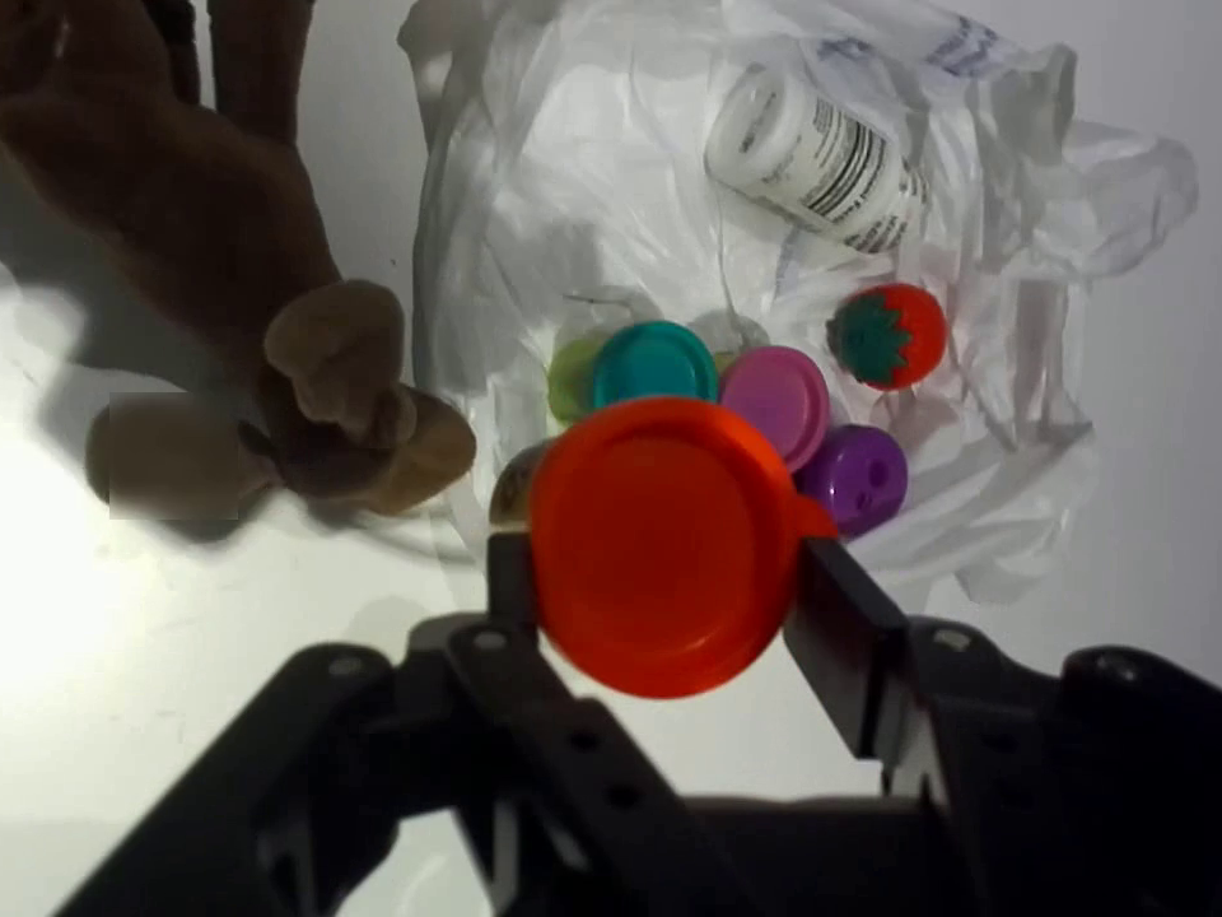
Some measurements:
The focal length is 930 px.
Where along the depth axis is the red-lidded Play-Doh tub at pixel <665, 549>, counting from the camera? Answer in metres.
0.159m
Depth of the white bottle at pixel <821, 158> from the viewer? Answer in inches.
13.8in
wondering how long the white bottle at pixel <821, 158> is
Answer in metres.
0.087m
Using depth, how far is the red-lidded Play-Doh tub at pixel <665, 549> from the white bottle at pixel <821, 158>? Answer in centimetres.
25.0cm
